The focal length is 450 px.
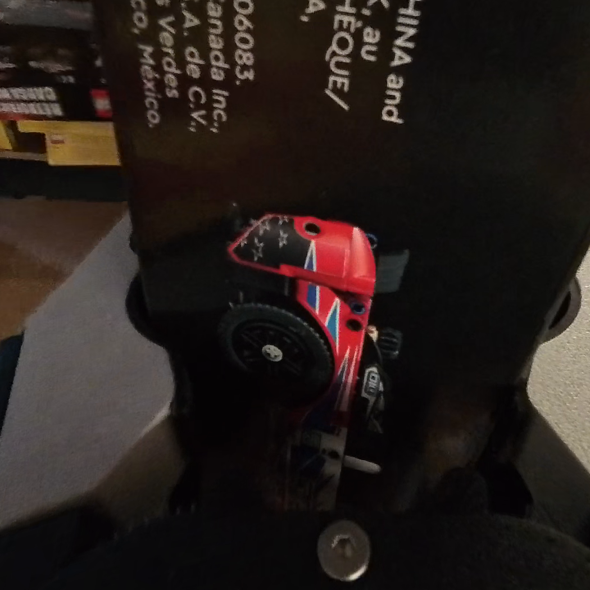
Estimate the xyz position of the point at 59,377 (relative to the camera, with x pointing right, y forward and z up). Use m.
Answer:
(-0.038, 0.084, -0.012)

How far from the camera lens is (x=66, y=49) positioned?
41.4 cm

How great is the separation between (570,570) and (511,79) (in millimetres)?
56

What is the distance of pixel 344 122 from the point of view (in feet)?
0.193

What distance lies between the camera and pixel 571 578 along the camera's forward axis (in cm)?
4.8

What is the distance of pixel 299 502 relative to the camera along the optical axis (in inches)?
4.72

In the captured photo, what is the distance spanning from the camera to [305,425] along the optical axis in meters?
0.095

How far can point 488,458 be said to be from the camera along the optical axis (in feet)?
0.289

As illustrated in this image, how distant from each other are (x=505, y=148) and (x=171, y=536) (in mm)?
62

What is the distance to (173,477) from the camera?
0.082 metres

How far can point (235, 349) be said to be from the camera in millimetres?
87

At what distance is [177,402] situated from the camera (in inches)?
3.04

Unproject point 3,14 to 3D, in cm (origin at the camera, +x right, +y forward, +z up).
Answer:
(-25.4, 41.3, 25.4)

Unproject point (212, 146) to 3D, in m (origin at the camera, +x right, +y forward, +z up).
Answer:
(-0.012, 0.067, 0.023)
